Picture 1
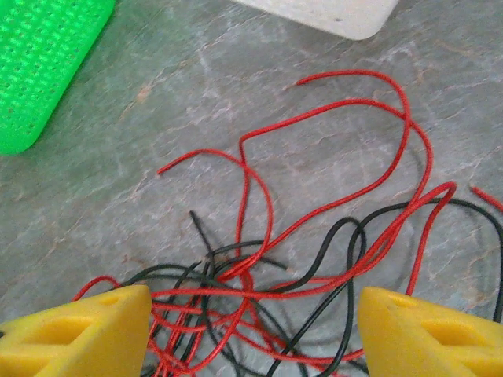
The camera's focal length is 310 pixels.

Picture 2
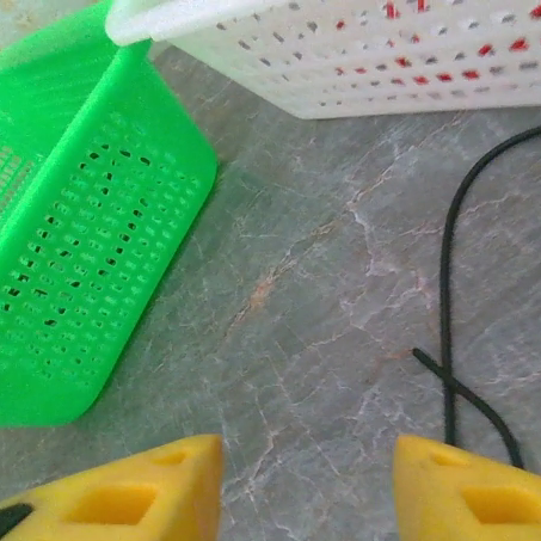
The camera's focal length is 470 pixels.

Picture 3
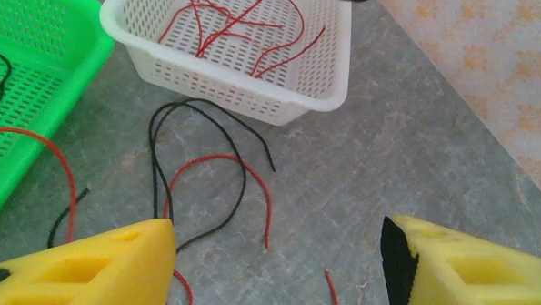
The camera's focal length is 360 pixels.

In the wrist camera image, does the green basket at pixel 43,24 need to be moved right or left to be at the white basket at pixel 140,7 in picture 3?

right

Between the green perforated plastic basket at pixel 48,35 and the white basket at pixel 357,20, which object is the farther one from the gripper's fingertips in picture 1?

the green perforated plastic basket

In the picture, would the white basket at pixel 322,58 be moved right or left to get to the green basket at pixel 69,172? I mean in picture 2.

left

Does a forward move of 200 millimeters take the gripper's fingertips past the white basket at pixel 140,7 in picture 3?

no

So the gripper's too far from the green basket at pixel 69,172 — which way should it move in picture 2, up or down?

up

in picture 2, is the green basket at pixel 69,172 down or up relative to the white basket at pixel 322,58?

down

